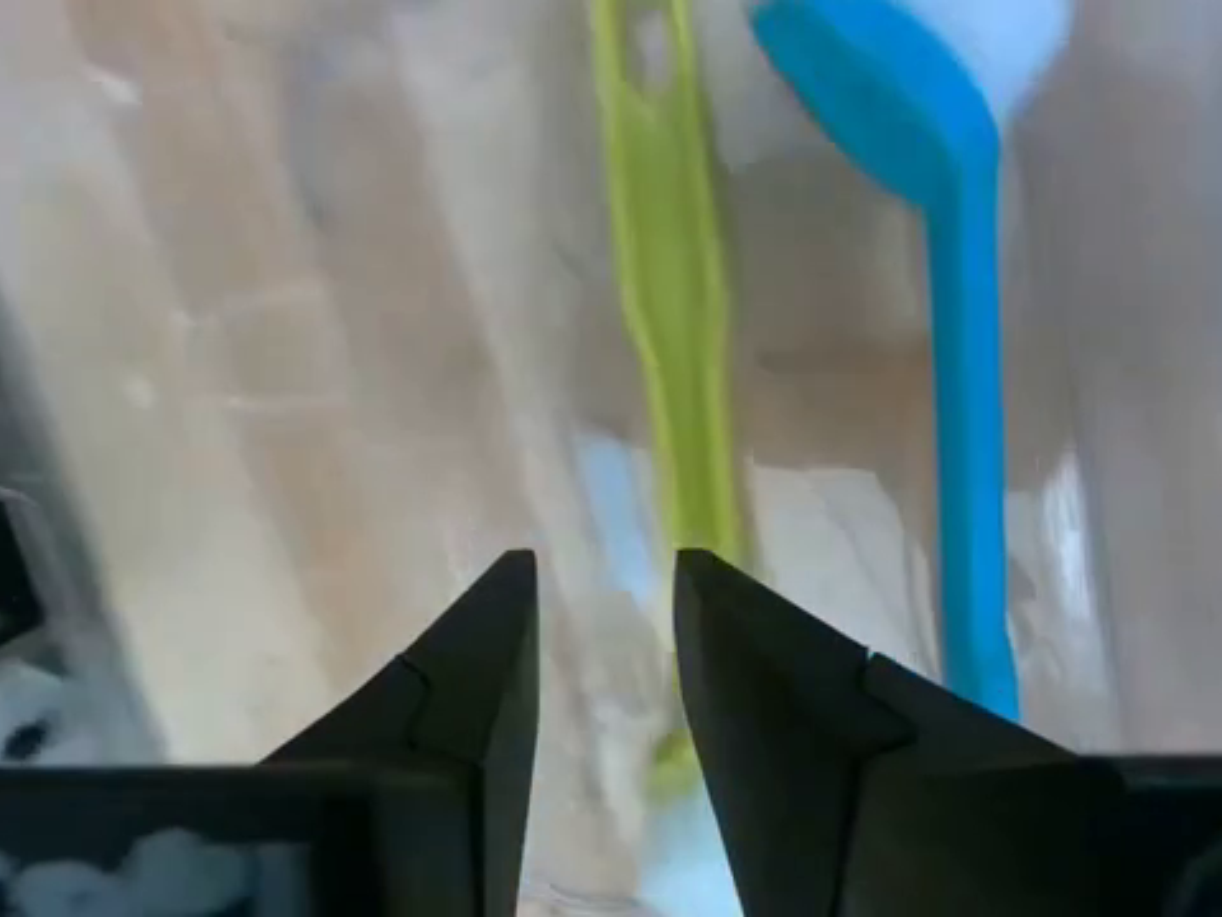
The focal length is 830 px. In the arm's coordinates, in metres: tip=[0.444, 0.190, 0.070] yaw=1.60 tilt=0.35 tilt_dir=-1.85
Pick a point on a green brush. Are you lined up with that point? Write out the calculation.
Green brush: pixel (665, 334)
Going straight down, the gripper lands at: (711, 459)
Gap right in the picture ≈ -0.011 m
Gap up in the picture ≈ 0.025 m
Picture right, in the arm's axes = (cos(yaw), sin(yaw)) = (cos(1.60), sin(1.60)) = (-0.029, 1.000)
Picture up, in the arm's axes = (-sin(yaw), cos(yaw)) = (-1.000, -0.029)
Move = gap right * picture right + gap up * picture up = -0.011 * (-0.029, 1.000) + 0.025 * (-1.000, -0.029) = (-0.025, -0.012) m
Goal = tip + move = (0.444, 0.190) + (-0.025, -0.012) = (0.419, 0.178) m
Length of the move = sqrt((-0.025)^2 + (-0.012)^2) = 0.028 m
Lined up (within 0.02 m)? 0.028 >= 0.02, so no
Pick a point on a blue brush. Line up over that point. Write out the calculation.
Blue brush: pixel (943, 284)
Going straight down, the gripper lands at: (711, 459)
Gap right in the picture ≈ 0.040 m
Gap up in the picture ≈ 0.038 m
Picture right, in the arm's axes = (cos(yaw), sin(yaw)) = (cos(1.60), sin(1.60)) = (-0.029, 1.000)
Picture up, in the arm's axes = (-sin(yaw), cos(yaw)) = (-1.000, -0.029)
Move = gap right * picture right + gap up * picture up = 0.040 * (-0.029, 1.000) + 0.038 * (-1.000, -0.029) = (-0.039, 0.039) m
Goal = tip + move = (0.444, 0.190) + (-0.039, 0.039) = (0.405, 0.229) m
Length of the move = sqrt((-0.039)^2 + 0.039^2) = 0.055 m
Lined up before moving (within 0.02 m)? 0.055 >= 0.02, so no
